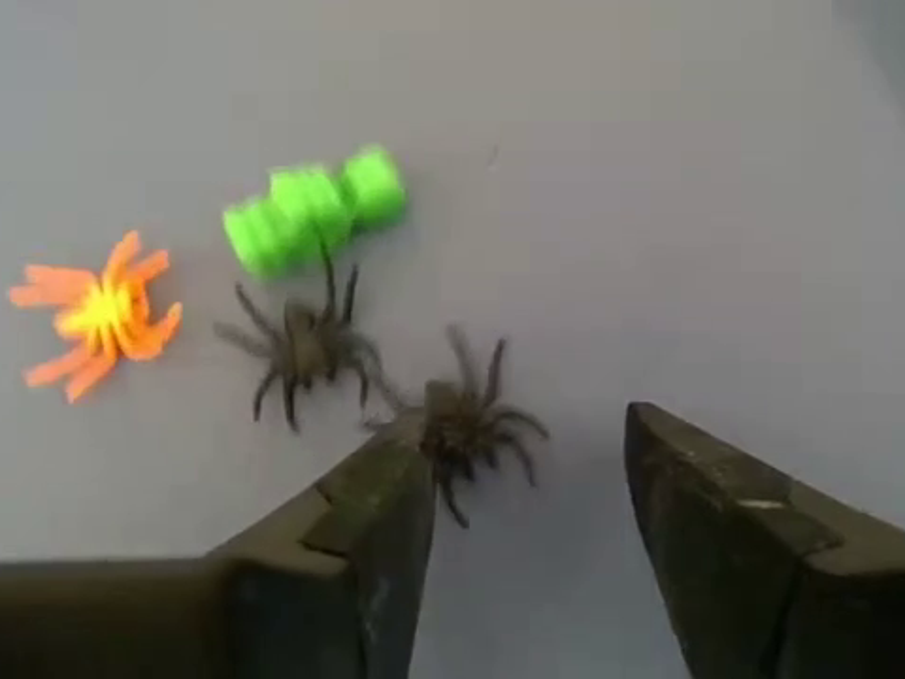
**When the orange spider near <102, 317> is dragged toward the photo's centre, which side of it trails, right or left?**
left

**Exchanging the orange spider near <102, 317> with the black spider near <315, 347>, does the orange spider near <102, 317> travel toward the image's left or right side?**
right

